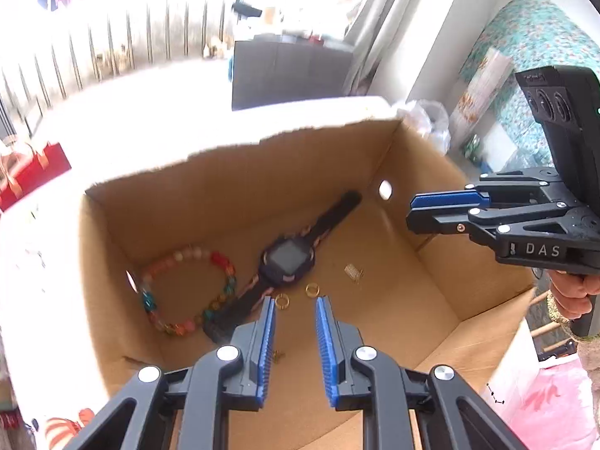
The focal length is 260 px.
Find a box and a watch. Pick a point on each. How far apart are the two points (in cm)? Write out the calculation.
Box: pixel (429, 301), depth ≈ 24.0 cm
Watch: pixel (288, 257), depth ≈ 22.3 cm
Difference across the image ≈ 15.7 cm
Depth difference = 24.0 − 22.3 = 1.7 cm
Total distance = √(difference across the image² + depth difference²) = √(15.7² + 1.7²) = 15.8 cm
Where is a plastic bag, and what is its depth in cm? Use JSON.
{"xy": [427, 118], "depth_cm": 108.9}
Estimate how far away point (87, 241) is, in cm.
11.1
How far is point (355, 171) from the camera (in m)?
0.26
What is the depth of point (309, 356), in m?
0.20
